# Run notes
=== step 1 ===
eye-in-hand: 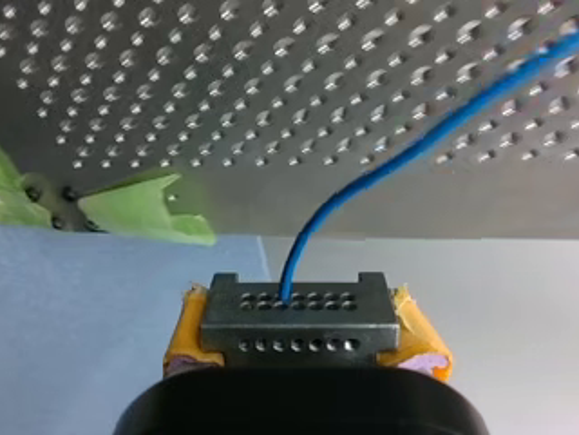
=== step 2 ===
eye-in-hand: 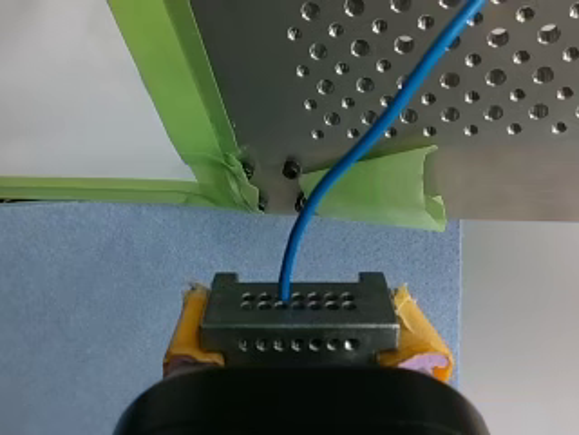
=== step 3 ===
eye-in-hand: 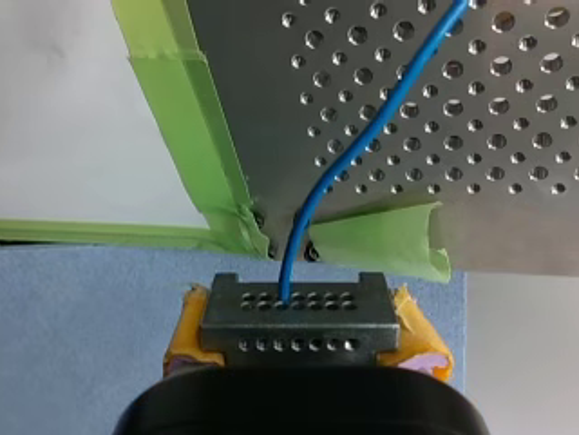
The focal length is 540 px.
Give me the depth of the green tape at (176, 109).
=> 30.8cm from the camera.
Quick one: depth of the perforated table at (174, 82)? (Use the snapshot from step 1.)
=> Maybe 28.5cm.
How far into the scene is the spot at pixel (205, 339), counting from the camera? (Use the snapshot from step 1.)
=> I'd estimate 10.9cm.
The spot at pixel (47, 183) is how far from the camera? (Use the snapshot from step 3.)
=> 39.2cm or so.
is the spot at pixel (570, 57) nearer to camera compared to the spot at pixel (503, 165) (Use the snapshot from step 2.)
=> yes
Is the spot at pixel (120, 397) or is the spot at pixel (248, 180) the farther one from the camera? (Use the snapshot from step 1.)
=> That would be the spot at pixel (120, 397).
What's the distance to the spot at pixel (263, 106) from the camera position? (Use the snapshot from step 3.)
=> 29.1cm from the camera.
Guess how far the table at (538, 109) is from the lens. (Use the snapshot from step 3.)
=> Its depth is about 25.5cm.
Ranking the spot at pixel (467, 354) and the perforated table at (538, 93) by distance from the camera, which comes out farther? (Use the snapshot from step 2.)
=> I'd go with the spot at pixel (467, 354).
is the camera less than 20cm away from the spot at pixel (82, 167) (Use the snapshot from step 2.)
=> no
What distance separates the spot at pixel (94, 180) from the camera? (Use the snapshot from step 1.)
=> The spot at pixel (94, 180) sits about 35.9cm away.
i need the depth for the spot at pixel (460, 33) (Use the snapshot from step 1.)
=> About 23.6cm from the camera.
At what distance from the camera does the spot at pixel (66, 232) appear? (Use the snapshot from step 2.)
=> Close to 44.6cm.
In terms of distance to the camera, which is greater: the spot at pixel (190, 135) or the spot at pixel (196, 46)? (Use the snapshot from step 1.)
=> Looks like the spot at pixel (190, 135).
